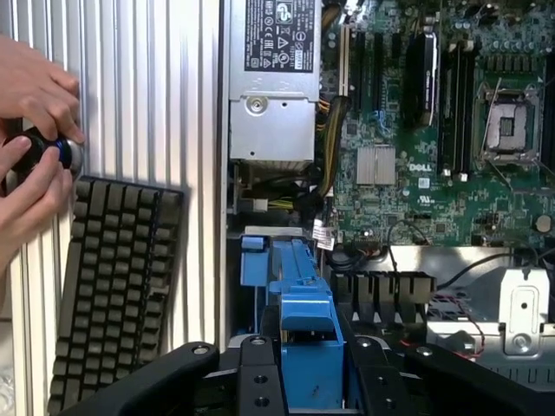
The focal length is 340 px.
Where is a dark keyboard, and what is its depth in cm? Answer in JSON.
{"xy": [126, 224], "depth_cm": 39.2}
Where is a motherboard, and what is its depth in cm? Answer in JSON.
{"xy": [447, 152], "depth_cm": 38.4}
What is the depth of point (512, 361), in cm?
33.3
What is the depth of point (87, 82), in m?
0.416
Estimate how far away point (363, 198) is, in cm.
40.5
